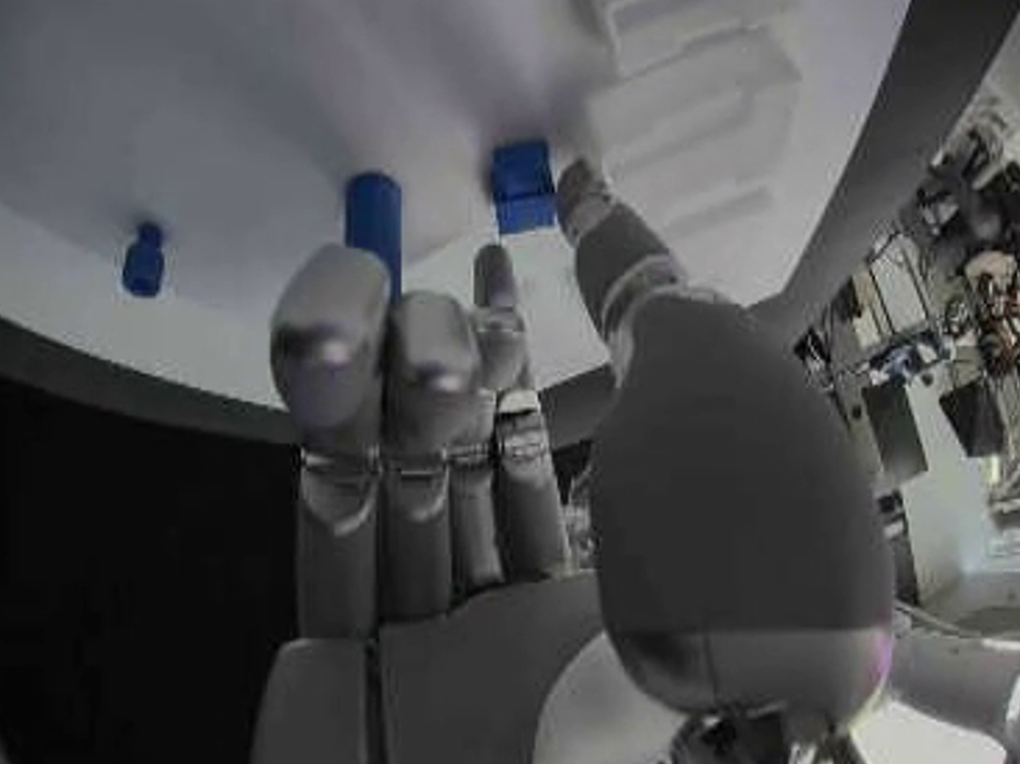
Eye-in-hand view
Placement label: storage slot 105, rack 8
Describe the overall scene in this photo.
A grey robotic hand with jointed fingers reaches toward a pale surface with a curved dark edge. Several small blue objects sit on the surface beyond the fingertips. A cluttered room is visible along the right side.
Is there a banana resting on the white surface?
No, there is no banana on the white surface.
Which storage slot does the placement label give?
Slot 105
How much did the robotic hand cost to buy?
The photo doesn't show the hand's price, so I can't tell.
